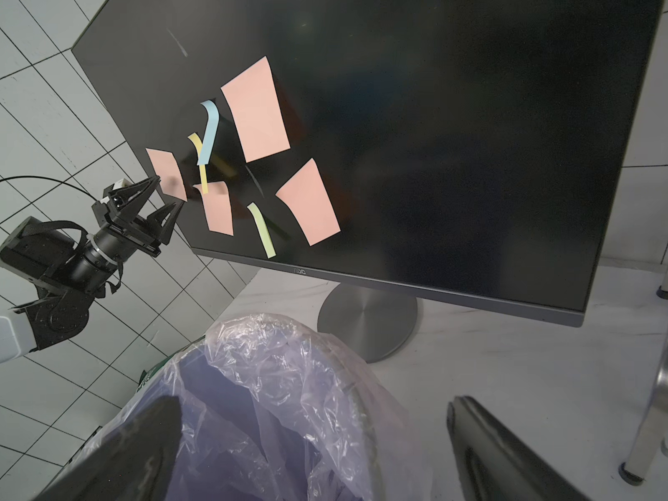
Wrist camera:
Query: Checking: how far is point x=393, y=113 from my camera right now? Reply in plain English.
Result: 0.221 m or so.
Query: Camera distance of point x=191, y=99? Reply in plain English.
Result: The camera is 0.333 m from point x=191, y=99.
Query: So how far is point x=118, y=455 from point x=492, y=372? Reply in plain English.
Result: Best guess: 0.454 m.
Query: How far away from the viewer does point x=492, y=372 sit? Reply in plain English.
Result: It's roughly 0.410 m from the lens.
